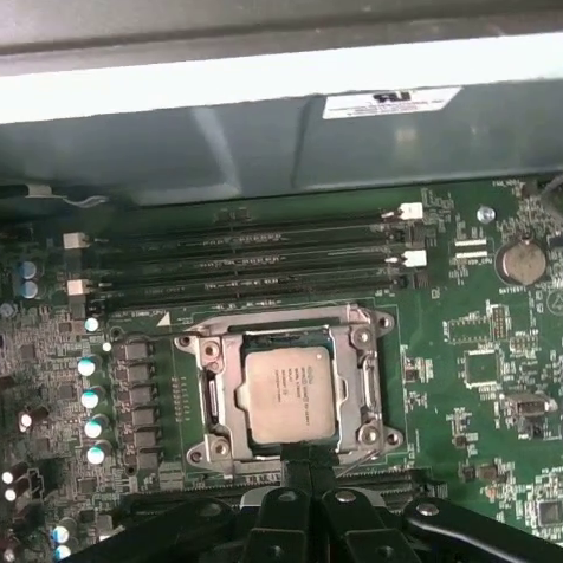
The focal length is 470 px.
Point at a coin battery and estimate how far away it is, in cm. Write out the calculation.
Pixel: (518, 261)
Opposite edges: (497, 258), (546, 266)
Size in pixels = √((546 - 497)² + (266 - 258)²) = 50 px
Actual size ≈ 2.3 cm
Distance from the camera = focal length × actual size / size in pixels = 470 × 2.3 / 50 = 21.6 cm
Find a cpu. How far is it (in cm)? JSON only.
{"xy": [293, 392], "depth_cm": 21.6}
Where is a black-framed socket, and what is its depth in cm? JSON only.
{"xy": [205, 401], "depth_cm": 21.7}
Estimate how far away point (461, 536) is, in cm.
9.9
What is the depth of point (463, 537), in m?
0.099
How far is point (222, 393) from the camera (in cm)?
21.6
